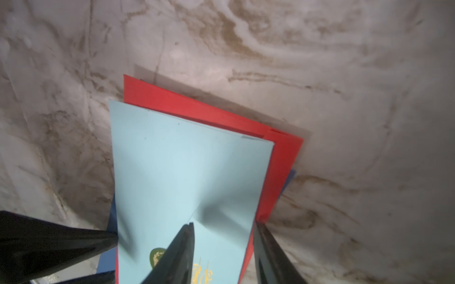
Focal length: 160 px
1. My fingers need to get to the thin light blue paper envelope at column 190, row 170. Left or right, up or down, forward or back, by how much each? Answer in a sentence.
Using the gripper's own axes, the move from the fingertips to the thin light blue paper envelope at column 190, row 170 is 2.2 cm left, 2.8 cm up and 1.9 cm forward.
